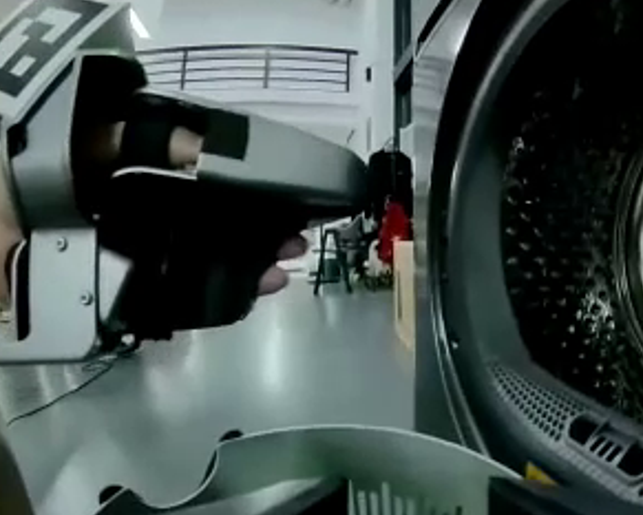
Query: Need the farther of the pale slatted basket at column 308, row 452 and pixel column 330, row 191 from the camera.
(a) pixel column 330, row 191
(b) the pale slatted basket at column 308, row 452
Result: b
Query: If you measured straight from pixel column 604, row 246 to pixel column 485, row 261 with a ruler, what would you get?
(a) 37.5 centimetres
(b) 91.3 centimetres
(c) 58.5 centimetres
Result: a
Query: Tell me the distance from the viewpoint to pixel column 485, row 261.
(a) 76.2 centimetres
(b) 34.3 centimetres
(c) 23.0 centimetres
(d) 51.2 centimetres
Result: b
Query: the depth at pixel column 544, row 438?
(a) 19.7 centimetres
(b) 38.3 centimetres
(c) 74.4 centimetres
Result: a
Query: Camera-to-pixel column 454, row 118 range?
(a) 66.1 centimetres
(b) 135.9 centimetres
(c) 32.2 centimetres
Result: c
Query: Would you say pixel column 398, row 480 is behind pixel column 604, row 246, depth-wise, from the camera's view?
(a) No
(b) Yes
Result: a
